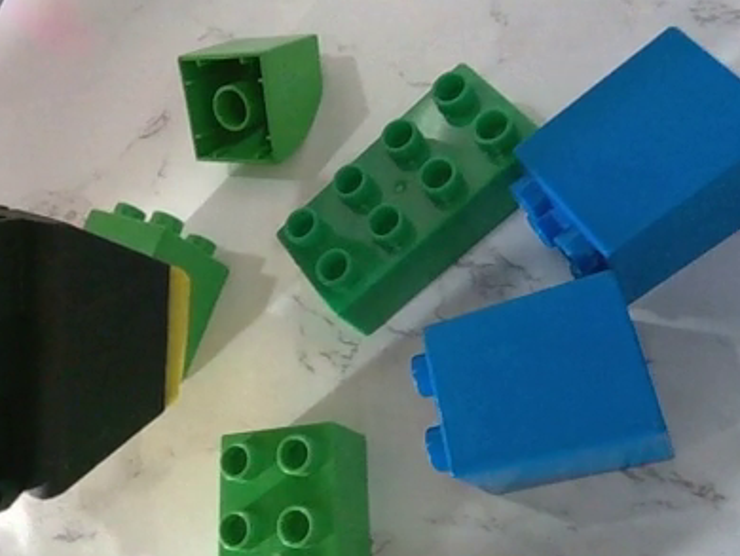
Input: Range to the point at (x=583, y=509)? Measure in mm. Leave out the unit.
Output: 161
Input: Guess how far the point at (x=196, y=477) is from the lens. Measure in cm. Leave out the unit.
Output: 20.2
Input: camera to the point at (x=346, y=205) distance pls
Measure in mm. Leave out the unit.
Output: 190
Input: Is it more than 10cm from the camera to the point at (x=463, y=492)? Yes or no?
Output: yes
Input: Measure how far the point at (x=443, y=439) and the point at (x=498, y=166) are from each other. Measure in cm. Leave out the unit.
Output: 6.6
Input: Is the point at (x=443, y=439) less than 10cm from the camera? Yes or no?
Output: no
